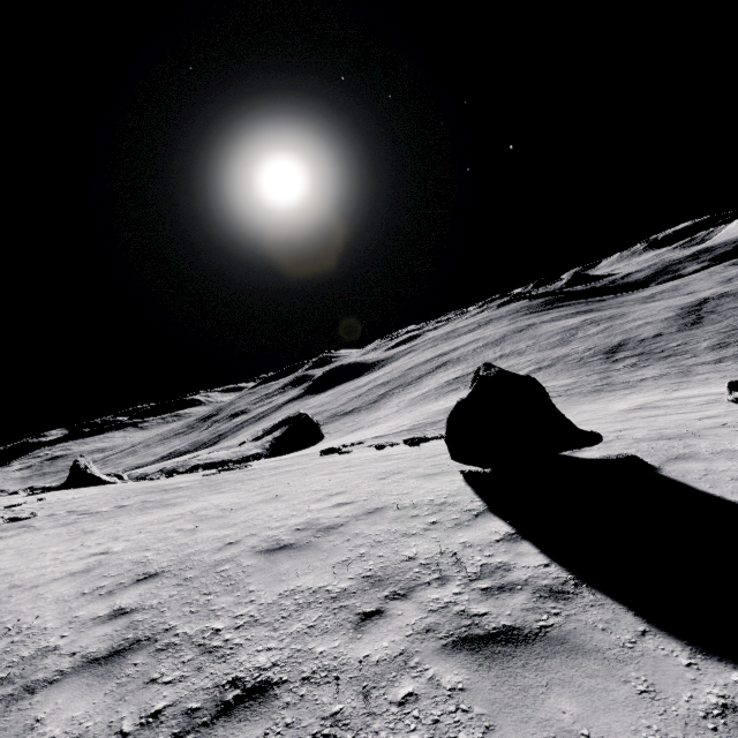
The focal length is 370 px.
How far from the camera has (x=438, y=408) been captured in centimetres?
3528

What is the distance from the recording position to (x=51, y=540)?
10836mm

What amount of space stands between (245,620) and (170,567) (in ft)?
9.73

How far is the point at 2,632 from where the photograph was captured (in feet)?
18.1

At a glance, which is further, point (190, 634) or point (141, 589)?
point (141, 589)

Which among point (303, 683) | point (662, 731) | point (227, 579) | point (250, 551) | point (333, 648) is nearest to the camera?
point (662, 731)

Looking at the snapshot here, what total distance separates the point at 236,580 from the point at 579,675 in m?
4.62

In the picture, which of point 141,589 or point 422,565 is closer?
point 422,565

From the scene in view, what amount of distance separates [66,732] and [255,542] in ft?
11.8

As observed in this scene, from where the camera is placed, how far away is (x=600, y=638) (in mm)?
3154

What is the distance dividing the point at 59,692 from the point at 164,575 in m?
2.38

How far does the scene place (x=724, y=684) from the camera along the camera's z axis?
2.58 metres

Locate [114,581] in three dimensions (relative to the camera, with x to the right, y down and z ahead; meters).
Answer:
(-4.48, 3.75, 6.50)

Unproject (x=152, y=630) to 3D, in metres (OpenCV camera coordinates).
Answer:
(-2.78, 3.35, 4.74)

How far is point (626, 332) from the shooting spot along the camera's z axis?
44438mm

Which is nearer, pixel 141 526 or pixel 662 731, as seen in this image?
pixel 662 731

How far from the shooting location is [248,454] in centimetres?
4209

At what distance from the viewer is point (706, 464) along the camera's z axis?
632cm

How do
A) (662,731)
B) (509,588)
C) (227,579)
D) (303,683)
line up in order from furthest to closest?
(227,579)
(509,588)
(303,683)
(662,731)

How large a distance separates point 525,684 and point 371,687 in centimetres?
126

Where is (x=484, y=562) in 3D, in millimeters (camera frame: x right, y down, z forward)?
(1461, 2435, 4652)

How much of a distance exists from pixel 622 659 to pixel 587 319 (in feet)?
240

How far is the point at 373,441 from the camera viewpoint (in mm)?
25203
